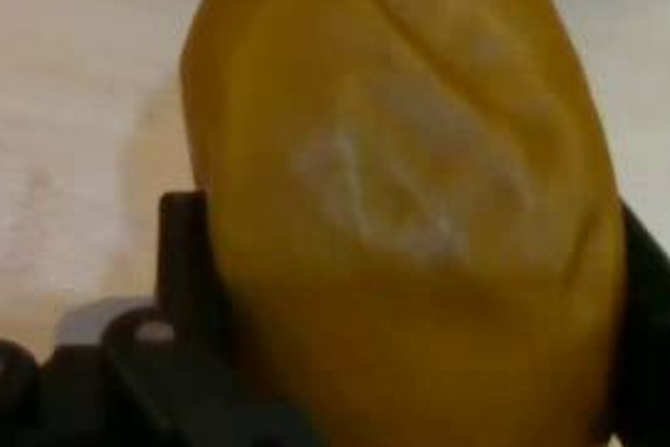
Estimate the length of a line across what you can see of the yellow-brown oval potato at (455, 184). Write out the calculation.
Physical size ≈ 4.2 cm
Edges: (212, 244), (606, 148)
Size in pixels = √((606 - 212)² + (244 - 148)²) = 406 px
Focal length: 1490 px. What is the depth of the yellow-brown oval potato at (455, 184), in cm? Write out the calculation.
Depth = focal length × physical size / size in pixels = 1490 × 4.2 / 406 = 15.4 cm
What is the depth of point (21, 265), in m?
0.305
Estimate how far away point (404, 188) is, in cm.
15.0
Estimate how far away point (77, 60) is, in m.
0.315
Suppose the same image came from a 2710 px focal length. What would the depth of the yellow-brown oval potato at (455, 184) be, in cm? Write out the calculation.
Depth = focal length × physical size / size in pixels = 2710 × 4.2 / 406 = 28.0 cm
